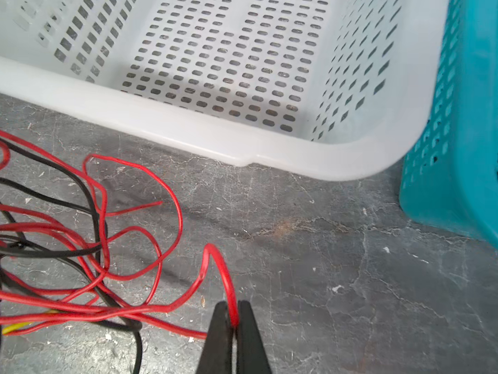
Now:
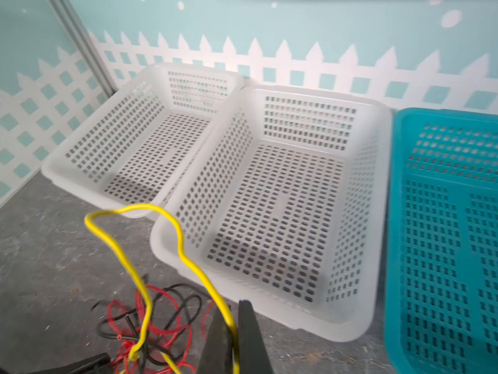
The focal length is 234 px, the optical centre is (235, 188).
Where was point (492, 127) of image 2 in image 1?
out of view
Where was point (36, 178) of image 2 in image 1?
out of view
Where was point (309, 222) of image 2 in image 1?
[286, 33]
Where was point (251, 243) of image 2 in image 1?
[187, 74]
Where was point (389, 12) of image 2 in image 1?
out of view
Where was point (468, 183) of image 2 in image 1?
out of view
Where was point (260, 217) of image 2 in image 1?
[204, 32]
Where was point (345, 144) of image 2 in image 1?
out of view
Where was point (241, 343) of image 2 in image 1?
on the gripper
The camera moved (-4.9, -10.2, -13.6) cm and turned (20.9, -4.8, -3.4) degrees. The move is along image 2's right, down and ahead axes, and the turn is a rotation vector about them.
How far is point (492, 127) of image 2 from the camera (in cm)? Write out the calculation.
Same point in image 1: out of view, so can't triangulate
Depth ≈ 34.2 cm
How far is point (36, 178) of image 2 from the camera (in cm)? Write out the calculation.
Same point in image 1: out of view, so can't triangulate
Depth ≈ 55.5 cm
